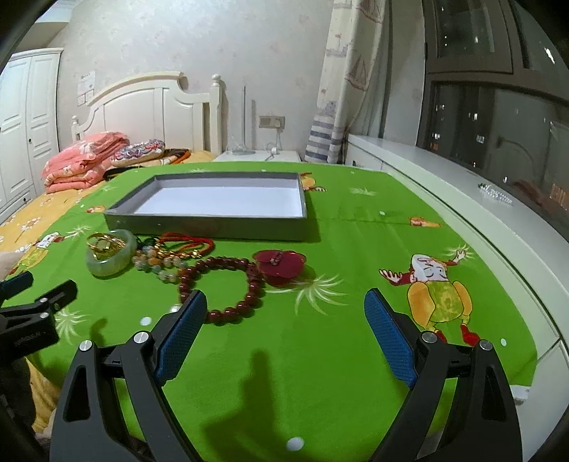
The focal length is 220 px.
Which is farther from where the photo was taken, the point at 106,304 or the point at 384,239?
the point at 384,239

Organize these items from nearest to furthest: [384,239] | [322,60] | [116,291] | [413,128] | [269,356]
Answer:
[269,356], [116,291], [384,239], [413,128], [322,60]

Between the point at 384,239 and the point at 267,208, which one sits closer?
the point at 384,239

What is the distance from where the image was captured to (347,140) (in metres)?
0.933

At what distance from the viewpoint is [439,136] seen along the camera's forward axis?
80.6cm

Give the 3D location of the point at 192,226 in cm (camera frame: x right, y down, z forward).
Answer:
(-11.1, -1.0, 24.5)

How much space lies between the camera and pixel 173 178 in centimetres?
38.0

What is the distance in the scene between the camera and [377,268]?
222 millimetres

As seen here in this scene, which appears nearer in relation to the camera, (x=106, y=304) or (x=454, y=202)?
(x=106, y=304)

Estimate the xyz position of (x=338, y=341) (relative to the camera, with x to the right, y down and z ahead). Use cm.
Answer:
(4.0, 8.2, 15.1)

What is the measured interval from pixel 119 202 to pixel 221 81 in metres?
1.335

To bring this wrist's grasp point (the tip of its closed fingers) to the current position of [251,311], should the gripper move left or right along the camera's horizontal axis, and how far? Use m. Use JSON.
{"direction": "left", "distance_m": 0.030}

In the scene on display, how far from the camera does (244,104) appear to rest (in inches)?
49.61

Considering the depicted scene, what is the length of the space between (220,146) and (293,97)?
1.975ft

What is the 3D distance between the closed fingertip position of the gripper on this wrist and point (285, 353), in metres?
0.051

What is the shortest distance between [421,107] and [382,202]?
0.912 meters

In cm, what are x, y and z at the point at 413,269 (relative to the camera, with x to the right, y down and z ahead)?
(14.4, 4.0, 21.8)

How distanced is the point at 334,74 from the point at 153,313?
126.1 centimetres

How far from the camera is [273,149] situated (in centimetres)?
128.8

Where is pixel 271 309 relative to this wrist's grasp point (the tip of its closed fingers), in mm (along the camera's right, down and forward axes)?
(-13, 26, 47)

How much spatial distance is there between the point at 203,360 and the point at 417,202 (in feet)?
1.460

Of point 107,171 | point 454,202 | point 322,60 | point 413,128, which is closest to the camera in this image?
point 454,202

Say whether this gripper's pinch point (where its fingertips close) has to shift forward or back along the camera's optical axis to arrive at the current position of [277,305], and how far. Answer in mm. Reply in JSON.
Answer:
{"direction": "forward", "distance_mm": 51}

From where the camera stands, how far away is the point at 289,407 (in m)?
0.107

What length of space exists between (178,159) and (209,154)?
0.724 ft

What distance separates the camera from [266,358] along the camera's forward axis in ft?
0.454

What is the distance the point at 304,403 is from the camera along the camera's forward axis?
0.110 metres
